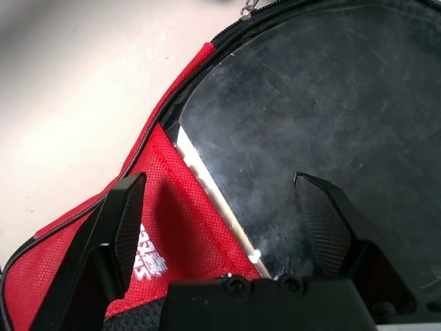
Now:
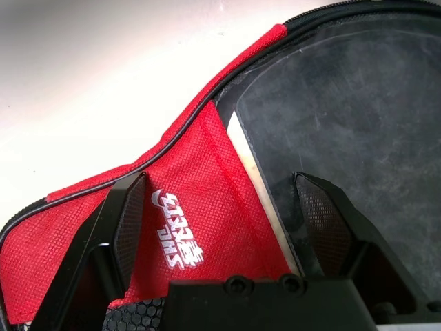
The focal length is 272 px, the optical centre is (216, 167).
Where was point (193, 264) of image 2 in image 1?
[159, 273]
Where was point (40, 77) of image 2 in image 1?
[29, 131]
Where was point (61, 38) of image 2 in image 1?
[41, 95]
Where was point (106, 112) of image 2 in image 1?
[82, 150]
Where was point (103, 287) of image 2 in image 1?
on the gripper
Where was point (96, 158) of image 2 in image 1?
[77, 191]
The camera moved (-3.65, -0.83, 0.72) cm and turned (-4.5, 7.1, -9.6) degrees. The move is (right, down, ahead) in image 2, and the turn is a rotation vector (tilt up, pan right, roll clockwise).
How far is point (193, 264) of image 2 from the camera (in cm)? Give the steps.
Match in image 1: (159, 273)
Lens distortion: small
With the camera's turn undone = (159, 273) rotated by (4.5, -7.1, 9.6) degrees = (109, 239)
Shift in x = 109 − 193 = -84 px
Pixels from centre = 109 − 216 = -107 px
Depth = (focal length × move right − pixels from centre × move ahead) / shift = (272 × (-3.65) − (-107) × 0.72) / (-84) = (-992.8 − (-77.04)) / (-84) = -915.76 / (-84) = 10.9 cm
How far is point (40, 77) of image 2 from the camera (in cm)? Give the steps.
Match in image 1: (29, 131)
Lens distortion: small
With the camera's turn undone = (29, 131) rotated by (4.5, -7.1, 9.6) degrees = (-18, 67)
Shift in x = -18 − 40 = -58 px
Pixels from centre = -18 − 216 = -234 px
Depth = (focal length × move right − pixels from centre × move ahead) / shift = (272 × (-3.65) − (-234) × 0.72) / (-58) = (-992.8 − (-168.48)) / (-58) = -824.32 / (-58) = 14.2 cm
